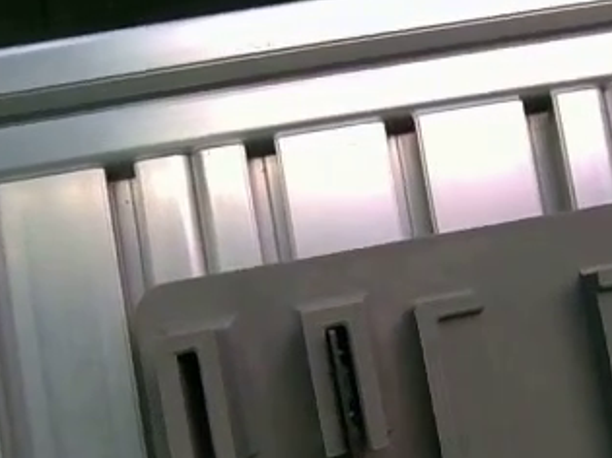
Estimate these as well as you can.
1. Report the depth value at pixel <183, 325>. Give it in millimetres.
205mm
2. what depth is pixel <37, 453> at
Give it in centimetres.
20.6cm
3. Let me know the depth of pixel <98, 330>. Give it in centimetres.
21.0cm
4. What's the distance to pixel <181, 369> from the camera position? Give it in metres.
0.181m
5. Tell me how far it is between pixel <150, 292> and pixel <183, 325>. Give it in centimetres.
1.3cm
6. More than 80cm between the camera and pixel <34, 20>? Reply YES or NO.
YES
